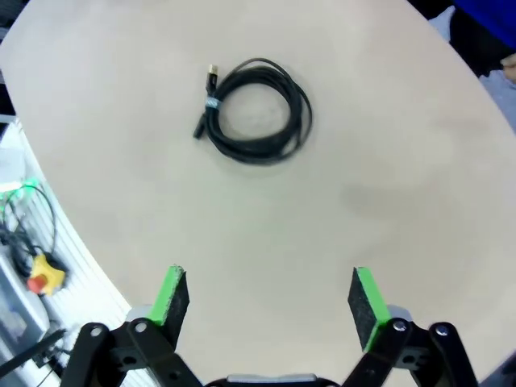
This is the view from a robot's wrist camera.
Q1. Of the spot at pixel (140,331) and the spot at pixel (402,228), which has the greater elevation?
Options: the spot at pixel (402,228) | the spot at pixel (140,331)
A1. the spot at pixel (140,331)

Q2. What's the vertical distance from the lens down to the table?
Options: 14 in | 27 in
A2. 14 in

